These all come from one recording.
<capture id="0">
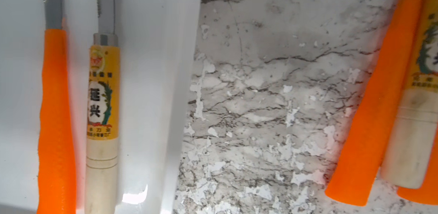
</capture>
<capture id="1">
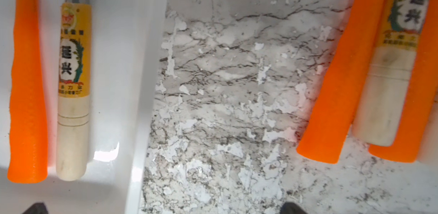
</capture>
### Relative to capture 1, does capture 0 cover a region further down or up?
Up.

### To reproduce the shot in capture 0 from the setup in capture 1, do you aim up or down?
Up.

